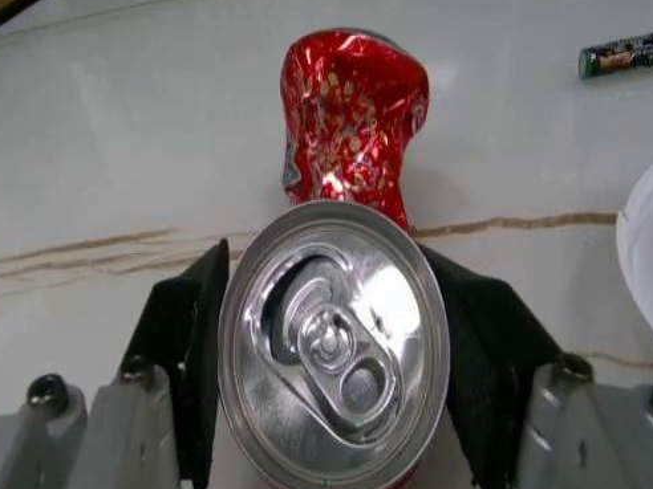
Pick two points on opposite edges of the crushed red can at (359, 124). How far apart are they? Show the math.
Physical size ≈ 4.3 cm
Endpoints: (285, 112), (413, 134)
Size in pixels = √((413 - 285)² + (134 - 112)²) = 130 px
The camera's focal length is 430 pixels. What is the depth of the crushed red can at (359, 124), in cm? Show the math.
Depth = focal length × physical size / size in pixels = 430 × 4.3 / 130 = 14.2 cm
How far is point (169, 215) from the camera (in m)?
0.206
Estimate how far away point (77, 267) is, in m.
0.201
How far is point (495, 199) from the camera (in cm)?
15.6
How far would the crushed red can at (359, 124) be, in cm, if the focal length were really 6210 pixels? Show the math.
Depth = focal length × physical size / size in pixels = 6210 × 4.3 / 130 = 205.4 cm
